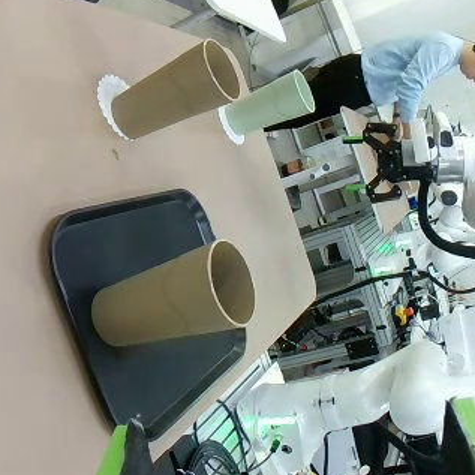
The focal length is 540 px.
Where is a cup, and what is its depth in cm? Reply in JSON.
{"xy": [194, 294], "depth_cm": 48.8}
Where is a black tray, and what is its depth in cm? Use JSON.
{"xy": [101, 244], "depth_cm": 60.0}
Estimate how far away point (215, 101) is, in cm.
63.8
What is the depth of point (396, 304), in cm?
275.5
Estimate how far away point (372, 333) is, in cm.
263.1
